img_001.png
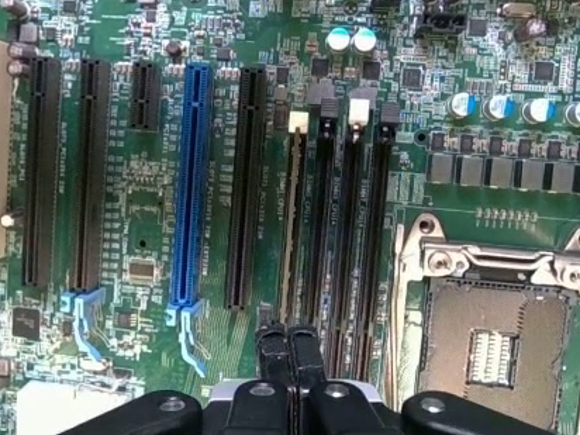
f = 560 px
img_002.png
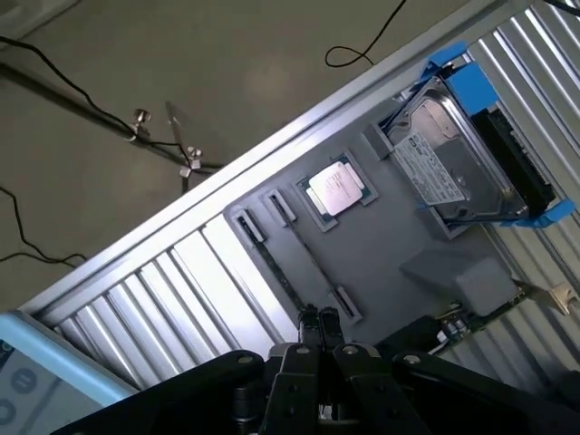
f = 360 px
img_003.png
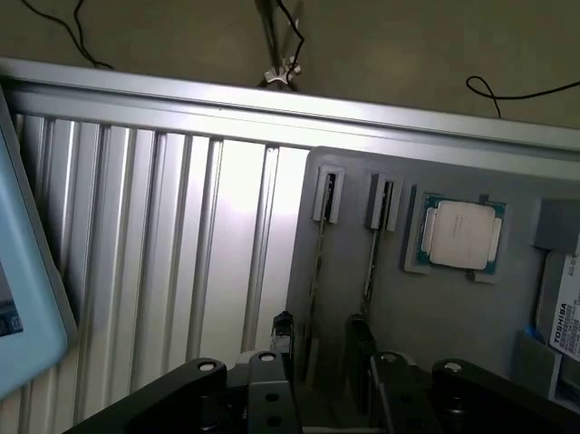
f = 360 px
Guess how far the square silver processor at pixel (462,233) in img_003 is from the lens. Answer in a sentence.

It's roughly 0.228 m from the lens.

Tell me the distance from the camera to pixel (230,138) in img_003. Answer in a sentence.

It's 0.249 m away.

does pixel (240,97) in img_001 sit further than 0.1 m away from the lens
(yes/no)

Yes

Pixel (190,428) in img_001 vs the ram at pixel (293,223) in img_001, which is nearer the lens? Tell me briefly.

Pixel (190,428) in img_001, it seems.

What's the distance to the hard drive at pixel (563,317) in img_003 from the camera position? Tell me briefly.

Roughly 0.212 m from the viewpoint.

